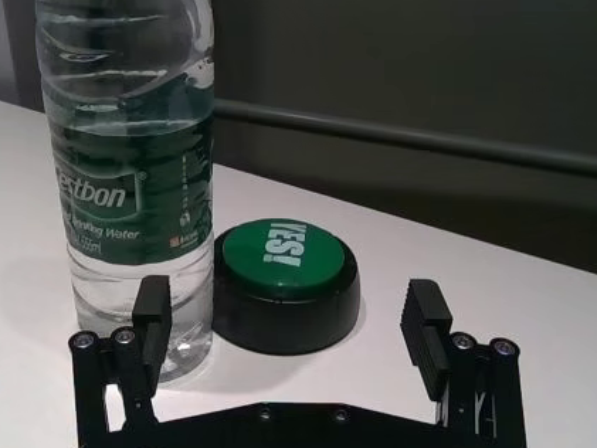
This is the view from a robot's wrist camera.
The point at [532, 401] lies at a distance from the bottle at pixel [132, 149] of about 8 in.
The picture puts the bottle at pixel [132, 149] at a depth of 8 in.
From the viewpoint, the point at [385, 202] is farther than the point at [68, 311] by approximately 26 in.
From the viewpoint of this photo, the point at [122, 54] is 7 in away.
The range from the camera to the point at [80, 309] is 10 in.
